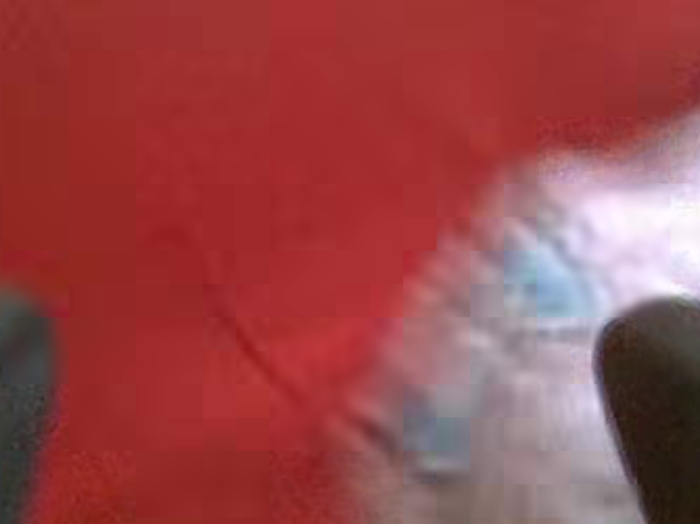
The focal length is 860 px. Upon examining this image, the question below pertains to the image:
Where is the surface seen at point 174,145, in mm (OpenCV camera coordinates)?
(-73, -48, 343)

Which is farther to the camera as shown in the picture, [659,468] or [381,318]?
[381,318]

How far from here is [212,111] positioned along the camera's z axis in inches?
13.81

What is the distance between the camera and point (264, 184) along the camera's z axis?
0.383 meters

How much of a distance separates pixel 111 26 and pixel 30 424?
0.252 m

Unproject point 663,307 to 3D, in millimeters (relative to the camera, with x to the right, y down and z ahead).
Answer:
(35, 5, 99)

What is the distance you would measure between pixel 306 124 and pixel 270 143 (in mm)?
21

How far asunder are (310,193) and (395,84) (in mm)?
69

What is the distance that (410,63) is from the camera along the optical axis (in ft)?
1.380

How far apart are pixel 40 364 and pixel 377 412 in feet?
1.342

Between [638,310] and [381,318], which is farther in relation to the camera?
[381,318]

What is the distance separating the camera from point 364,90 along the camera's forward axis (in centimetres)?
40.6

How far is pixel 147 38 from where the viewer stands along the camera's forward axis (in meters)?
0.322

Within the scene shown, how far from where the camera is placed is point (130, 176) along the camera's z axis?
33.4cm

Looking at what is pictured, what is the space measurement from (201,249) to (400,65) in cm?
13.5

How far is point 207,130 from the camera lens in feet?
1.155

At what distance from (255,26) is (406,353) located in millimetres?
224

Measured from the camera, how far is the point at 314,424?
45.2 centimetres

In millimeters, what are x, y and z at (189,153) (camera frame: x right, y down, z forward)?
(-68, -45, 349)

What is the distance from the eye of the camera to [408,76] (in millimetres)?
423
